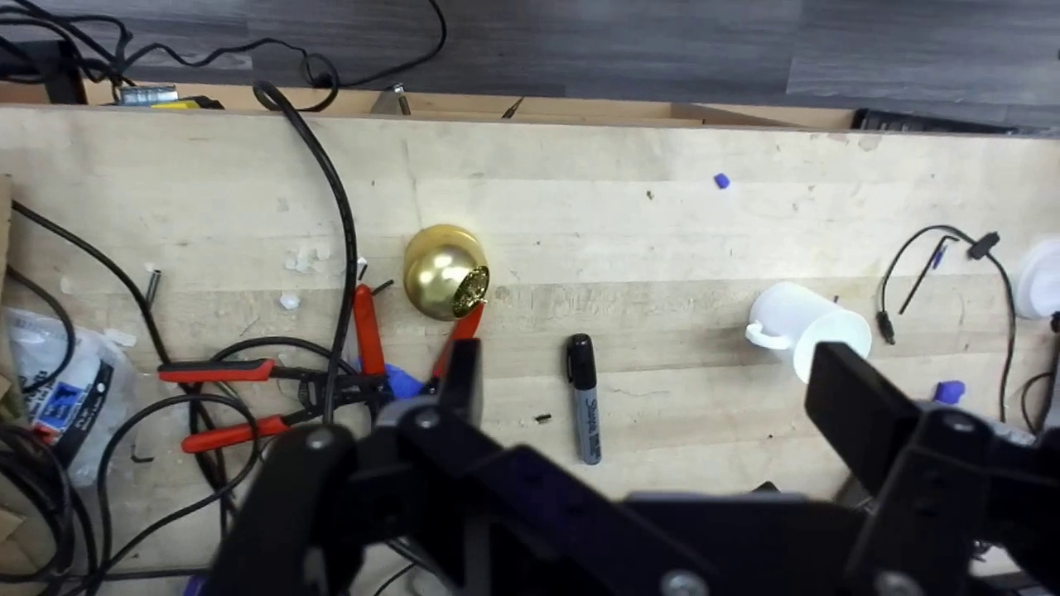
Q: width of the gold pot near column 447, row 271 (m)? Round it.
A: Approx. 0.06 m
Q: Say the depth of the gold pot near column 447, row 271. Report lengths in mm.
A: Approx. 447 mm
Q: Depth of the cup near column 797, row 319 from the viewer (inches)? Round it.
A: Approx. 21 in
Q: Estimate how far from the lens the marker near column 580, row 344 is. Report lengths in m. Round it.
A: Approx. 0.55 m
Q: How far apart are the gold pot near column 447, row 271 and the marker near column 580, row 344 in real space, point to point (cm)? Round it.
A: Approx. 16 cm
